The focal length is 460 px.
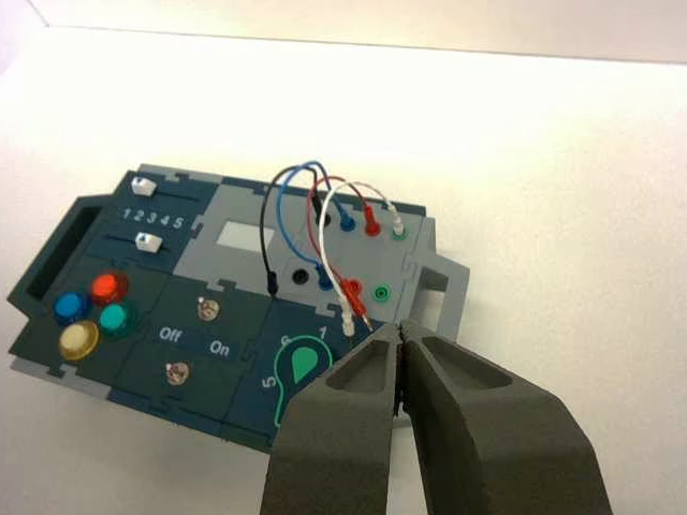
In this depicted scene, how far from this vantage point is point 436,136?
529mm

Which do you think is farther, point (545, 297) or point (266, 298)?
point (545, 297)

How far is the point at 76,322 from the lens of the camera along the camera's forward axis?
0.392m

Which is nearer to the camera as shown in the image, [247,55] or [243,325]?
[243,325]

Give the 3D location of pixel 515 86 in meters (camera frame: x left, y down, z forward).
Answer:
(-0.211, -0.209, 0.545)

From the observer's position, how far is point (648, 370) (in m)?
0.361

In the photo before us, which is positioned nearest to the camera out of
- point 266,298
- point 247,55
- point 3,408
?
point 266,298

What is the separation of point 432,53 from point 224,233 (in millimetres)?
387

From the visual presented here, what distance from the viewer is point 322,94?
23.73 inches

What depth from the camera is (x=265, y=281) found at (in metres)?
0.376

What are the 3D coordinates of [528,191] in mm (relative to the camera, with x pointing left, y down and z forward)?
(-195, -69, 468)

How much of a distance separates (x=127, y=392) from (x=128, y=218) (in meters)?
0.168

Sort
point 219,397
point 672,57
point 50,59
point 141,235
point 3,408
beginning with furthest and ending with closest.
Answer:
point 50,59 → point 672,57 → point 3,408 → point 141,235 → point 219,397

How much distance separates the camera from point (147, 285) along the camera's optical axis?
1.301 feet

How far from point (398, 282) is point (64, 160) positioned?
1.730ft

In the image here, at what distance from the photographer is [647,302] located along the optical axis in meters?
0.388

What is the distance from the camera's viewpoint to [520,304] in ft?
1.348

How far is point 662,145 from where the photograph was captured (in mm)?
463

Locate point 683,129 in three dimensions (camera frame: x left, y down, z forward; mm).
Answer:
(-365, -138, 467)

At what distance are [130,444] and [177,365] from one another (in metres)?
0.129

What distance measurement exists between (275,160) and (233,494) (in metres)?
0.362

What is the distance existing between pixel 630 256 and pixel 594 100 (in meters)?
0.209

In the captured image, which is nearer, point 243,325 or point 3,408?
point 243,325
